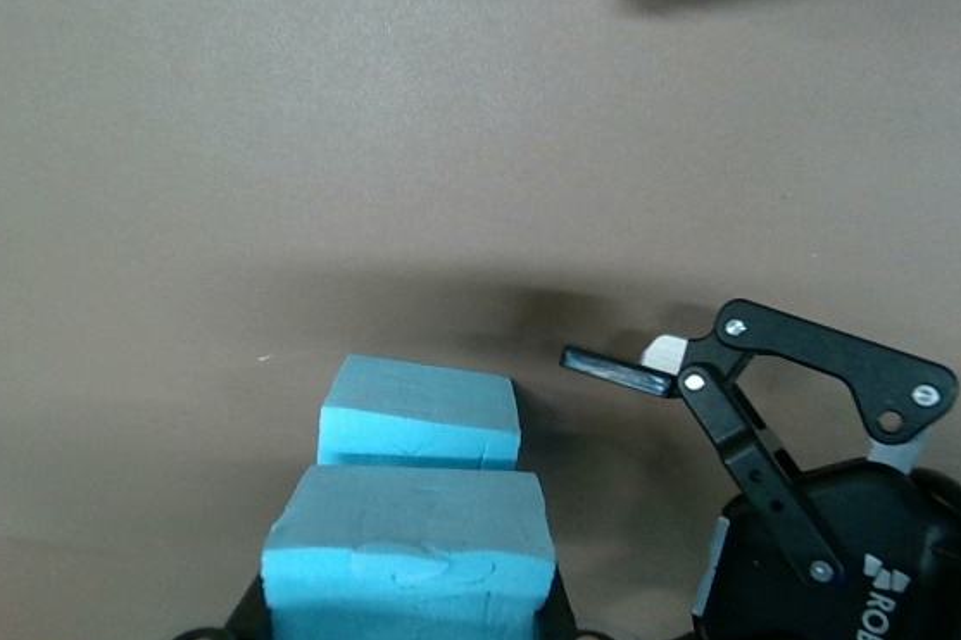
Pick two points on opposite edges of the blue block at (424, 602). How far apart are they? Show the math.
True size ~ 5.4 cm
Endpoints: (268, 602), (542, 602)
Size in the image = 542 - 268 = 274 px
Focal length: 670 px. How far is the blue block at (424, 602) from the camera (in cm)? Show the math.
Distance = focal length * true size / size in the image = 670 * 5.4 / 274 = 13.2 cm
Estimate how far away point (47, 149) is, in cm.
23.7
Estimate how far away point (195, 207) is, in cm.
24.2
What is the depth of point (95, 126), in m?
0.23
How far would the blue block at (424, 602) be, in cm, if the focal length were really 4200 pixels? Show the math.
Distance = focal length * true size / size in the image = 4200 * 5.4 / 274 = 82.8 cm
